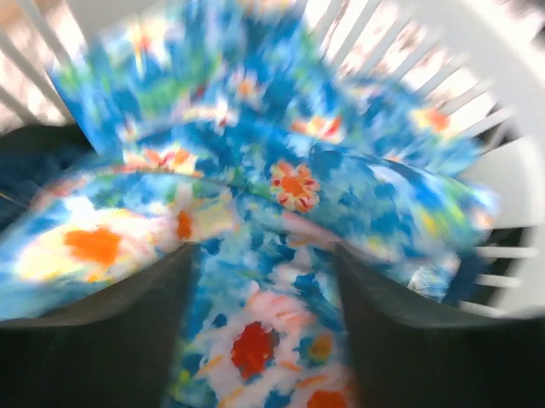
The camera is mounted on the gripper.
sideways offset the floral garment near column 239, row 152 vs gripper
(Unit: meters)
Left 0.007 m
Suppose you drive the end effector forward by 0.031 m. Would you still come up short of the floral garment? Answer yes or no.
No
